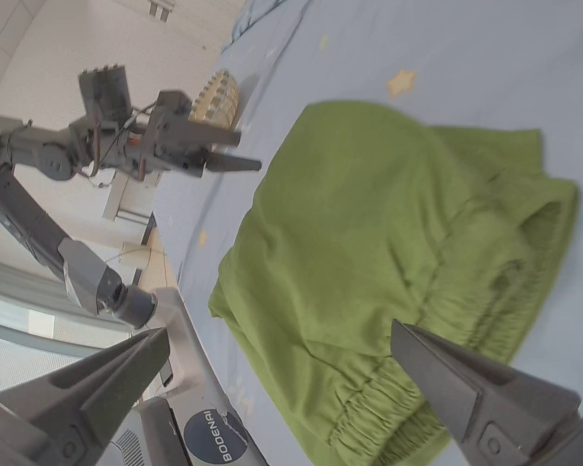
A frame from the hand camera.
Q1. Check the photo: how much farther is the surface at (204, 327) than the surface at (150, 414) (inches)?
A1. 5.5

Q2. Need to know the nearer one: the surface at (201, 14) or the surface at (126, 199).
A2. surface at (201, 14)

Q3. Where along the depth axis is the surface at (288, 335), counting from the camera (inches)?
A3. 7.7

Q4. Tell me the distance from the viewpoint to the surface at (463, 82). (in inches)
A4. 6.3

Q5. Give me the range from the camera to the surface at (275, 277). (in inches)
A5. 8.3

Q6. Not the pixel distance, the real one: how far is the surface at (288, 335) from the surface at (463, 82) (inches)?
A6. 10.5

